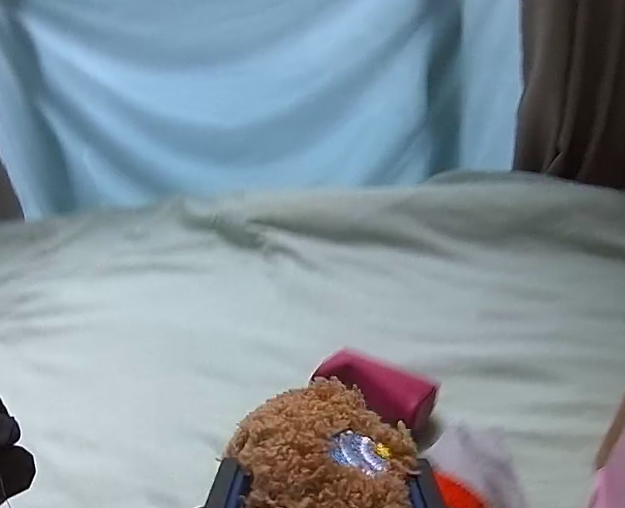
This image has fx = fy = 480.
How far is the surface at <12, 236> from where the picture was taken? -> I'd estimate 78.6 cm.
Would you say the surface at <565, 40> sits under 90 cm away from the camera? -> Yes.
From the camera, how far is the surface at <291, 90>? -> Somewhere near 89.0 cm.
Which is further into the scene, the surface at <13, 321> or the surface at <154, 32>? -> Looks like the surface at <154, 32>.
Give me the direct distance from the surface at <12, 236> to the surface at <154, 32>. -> 47.9 cm or so.
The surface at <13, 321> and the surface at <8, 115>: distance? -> Somewhere around 66.3 cm.
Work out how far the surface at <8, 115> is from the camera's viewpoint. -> I'd estimate 94.9 cm.
